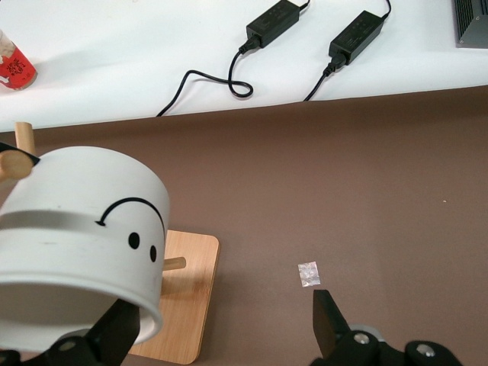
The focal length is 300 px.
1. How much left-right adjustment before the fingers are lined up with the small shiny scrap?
Estimate: 9.4 cm right.
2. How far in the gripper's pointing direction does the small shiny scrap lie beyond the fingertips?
About 22.1 cm, forward only.
